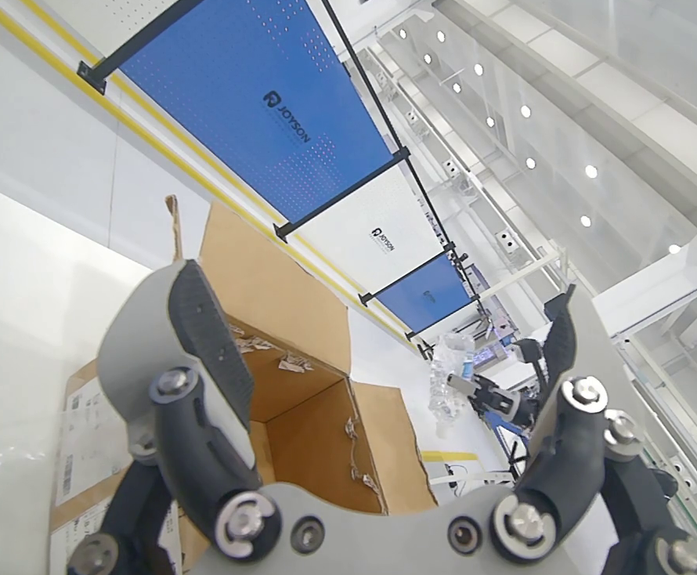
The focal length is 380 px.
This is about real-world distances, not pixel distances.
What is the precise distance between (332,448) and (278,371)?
0.468 feet

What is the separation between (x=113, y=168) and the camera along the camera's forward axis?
1667 mm

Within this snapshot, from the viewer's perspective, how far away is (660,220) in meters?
4.80

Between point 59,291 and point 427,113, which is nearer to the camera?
point 59,291

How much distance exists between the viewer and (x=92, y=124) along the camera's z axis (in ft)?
5.55

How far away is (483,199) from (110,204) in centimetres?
639.3

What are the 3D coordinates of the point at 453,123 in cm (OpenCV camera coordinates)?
(208.5, -328.4, 718.2)

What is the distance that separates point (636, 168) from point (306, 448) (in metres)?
6.32

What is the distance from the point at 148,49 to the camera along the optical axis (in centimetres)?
178.8

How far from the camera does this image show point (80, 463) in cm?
32.6

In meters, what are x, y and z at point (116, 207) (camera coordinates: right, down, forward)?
(-0.940, -0.322, 1.561)

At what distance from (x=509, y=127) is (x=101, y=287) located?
7768 millimetres

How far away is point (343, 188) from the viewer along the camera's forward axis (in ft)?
8.89

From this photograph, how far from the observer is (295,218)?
9.182 ft

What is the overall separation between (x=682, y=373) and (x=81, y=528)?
7.72 metres

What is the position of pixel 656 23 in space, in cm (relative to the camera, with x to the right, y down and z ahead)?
(363.1, -314.3, 376.3)

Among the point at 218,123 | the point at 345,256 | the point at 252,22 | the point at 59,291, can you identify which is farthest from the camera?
the point at 345,256

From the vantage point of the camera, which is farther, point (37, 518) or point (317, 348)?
point (317, 348)

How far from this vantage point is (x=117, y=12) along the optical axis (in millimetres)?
1656

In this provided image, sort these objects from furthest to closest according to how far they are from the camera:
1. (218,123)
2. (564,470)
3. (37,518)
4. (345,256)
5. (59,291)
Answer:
1. (345,256)
2. (218,123)
3. (59,291)
4. (37,518)
5. (564,470)

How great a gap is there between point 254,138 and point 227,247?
2.06m

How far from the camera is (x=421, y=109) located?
23.309ft
